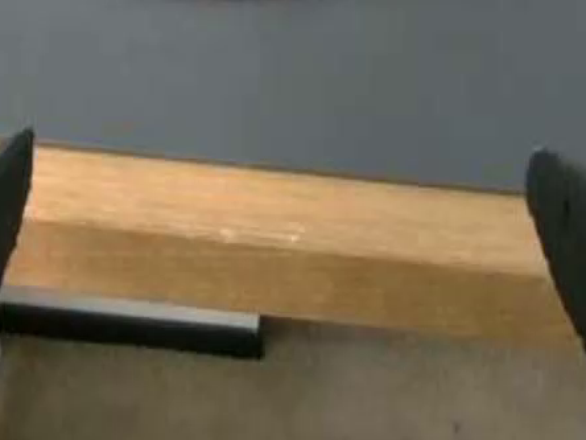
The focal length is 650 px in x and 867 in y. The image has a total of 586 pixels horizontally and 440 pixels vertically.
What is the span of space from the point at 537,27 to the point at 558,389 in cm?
108.3

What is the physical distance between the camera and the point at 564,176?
0.120m

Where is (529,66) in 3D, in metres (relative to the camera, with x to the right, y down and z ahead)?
(0.096, -0.047, 0.272)

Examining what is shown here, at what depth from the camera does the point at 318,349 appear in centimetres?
123.7

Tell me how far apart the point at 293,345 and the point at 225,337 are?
0.134 metres

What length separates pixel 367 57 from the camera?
25.6 centimetres

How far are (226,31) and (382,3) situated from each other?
0.078 metres

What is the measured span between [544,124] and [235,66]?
0.372 feet

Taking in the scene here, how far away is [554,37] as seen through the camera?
29.2 cm

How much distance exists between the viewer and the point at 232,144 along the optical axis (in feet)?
0.677

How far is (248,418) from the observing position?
3.659 ft

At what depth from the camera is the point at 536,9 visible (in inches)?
12.16

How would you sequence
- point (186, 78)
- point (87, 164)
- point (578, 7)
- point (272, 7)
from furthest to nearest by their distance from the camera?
1. point (578, 7)
2. point (272, 7)
3. point (186, 78)
4. point (87, 164)

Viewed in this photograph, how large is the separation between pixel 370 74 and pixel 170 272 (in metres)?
0.105

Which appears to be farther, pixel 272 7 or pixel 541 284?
pixel 272 7

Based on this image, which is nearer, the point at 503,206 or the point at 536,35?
the point at 503,206

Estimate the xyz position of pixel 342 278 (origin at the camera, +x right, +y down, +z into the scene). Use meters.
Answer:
(0.014, 0.012, 0.189)

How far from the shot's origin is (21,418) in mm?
1041

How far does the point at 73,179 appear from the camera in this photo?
18.5cm

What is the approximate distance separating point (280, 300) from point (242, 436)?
937mm

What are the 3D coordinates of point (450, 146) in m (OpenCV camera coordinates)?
(0.053, -0.019, 0.225)

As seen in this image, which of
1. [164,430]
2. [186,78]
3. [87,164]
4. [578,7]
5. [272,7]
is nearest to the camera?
[87,164]
